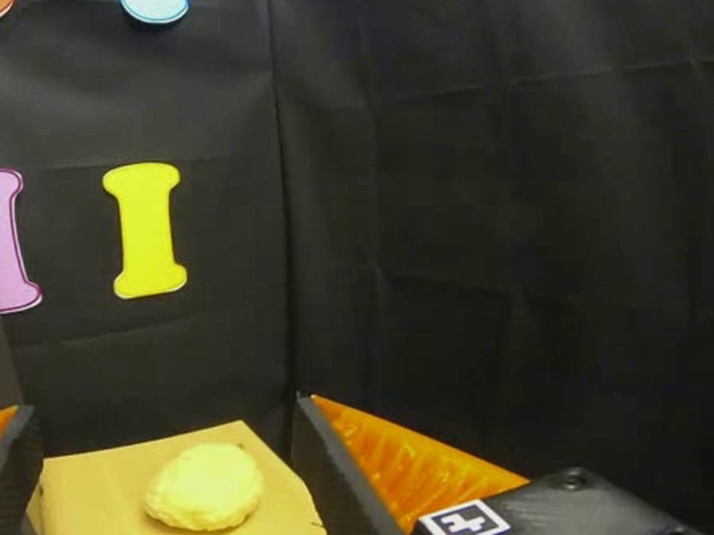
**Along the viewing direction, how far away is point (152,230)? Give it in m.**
~1.051 metres

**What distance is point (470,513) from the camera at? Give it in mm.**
~90 millimetres

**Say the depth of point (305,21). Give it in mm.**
~1106 millimetres

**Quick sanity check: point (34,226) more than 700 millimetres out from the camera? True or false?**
true

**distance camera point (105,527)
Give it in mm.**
~605 millimetres

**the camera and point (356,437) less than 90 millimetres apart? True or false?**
false

